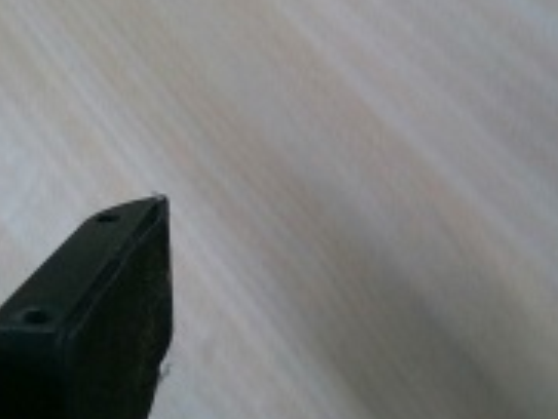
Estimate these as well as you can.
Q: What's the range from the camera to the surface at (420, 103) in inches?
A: 5.7
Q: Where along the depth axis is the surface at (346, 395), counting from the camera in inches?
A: 5.5
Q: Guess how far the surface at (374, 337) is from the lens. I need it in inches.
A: 5.5
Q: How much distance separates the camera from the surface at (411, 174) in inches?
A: 5.7
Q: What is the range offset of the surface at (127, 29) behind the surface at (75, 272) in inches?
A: 3.4
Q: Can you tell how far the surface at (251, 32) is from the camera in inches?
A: 6.1
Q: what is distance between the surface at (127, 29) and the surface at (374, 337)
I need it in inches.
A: 3.6
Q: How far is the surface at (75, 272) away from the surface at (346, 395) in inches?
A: 3.2
